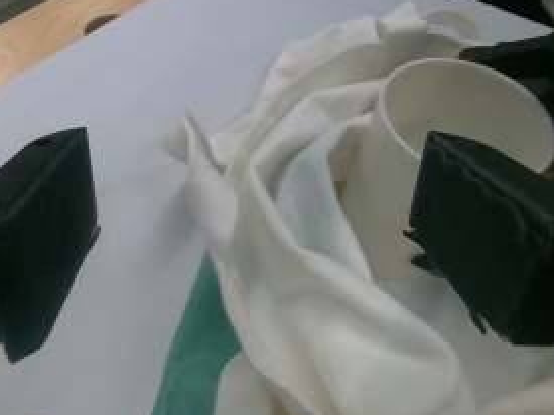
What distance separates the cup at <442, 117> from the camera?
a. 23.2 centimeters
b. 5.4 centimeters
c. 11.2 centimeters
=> a.
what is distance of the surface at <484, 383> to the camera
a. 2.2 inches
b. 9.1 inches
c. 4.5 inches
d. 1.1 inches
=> b.
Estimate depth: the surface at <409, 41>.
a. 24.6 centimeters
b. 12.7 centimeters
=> a.
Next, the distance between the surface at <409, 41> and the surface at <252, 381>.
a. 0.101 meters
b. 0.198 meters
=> b.
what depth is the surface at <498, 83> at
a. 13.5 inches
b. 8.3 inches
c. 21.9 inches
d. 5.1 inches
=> b.
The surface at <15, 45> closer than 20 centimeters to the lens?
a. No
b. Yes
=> a.
